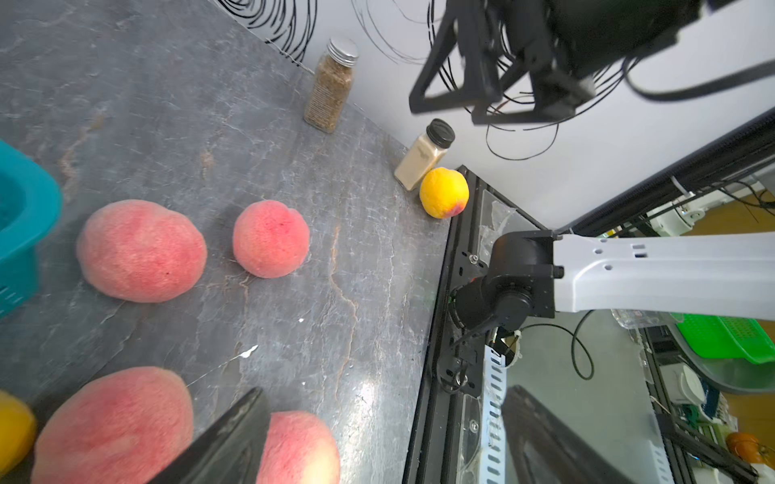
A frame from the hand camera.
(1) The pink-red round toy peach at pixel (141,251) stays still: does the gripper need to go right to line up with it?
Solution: nope
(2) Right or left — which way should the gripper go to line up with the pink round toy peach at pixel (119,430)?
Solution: left
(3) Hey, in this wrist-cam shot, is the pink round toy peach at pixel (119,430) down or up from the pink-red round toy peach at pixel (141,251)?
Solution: down
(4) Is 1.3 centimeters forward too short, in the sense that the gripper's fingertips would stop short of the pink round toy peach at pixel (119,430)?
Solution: yep
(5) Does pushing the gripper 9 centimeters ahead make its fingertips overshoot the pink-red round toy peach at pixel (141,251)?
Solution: nope
